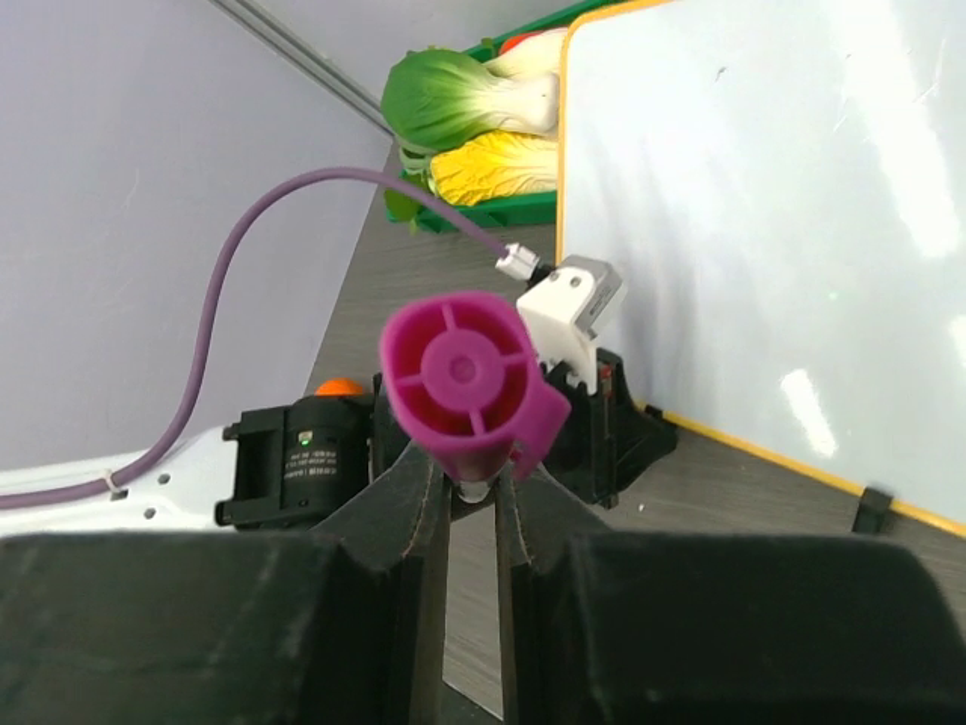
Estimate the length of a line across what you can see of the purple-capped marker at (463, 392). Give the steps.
Real size ≈ 1.8 cm
Opposite edges: (403, 427), (534, 352)
Size in pixels = √((534 - 403)² + (427 - 352)²) = 151 px
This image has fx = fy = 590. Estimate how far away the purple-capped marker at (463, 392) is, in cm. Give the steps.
Distance from the camera = focal length · real size / size in pixels = 590 · 1.8 / 151 = 7.0 cm
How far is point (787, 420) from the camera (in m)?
0.373
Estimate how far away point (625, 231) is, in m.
0.441
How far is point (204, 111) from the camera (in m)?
0.826
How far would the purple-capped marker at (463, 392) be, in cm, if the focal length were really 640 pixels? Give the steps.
Distance from the camera = focal length · real size / size in pixels = 640 · 1.8 / 151 = 7.6 cm
